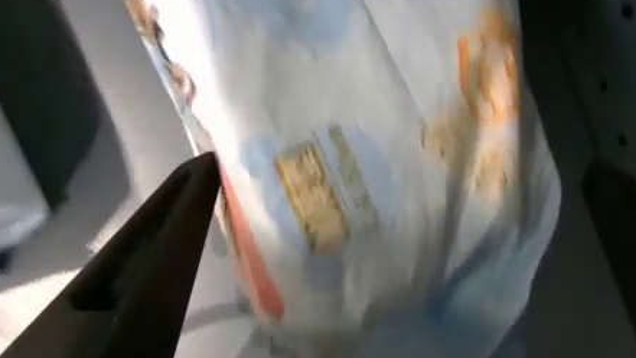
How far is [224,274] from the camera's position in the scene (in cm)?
17.8

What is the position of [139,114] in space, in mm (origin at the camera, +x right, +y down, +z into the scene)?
(-64, -23, 177)

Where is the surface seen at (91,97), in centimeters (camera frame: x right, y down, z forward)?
(-8.0, -2.9, 17.6)

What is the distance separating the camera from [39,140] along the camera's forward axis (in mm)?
174

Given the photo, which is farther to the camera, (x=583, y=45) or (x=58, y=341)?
(x=583, y=45)

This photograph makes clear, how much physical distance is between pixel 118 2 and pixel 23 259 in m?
0.10

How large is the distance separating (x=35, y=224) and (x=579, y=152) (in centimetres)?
21.4

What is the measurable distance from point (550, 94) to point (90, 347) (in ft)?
0.64

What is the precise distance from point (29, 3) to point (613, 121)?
0.750 feet

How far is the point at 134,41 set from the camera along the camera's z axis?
178 mm

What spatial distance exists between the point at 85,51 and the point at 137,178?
4.8 cm

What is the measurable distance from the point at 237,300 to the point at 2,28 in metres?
0.12

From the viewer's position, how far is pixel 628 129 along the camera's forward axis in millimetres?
186

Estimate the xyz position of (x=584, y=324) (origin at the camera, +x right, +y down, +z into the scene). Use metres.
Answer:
(0.120, 0.066, 0.202)

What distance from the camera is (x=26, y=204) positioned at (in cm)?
15.5

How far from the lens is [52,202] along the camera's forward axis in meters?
0.17

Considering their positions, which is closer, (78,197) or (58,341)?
(58,341)

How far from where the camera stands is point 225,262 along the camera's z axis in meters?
0.18

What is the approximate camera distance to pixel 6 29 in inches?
6.91

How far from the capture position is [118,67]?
17.7 cm
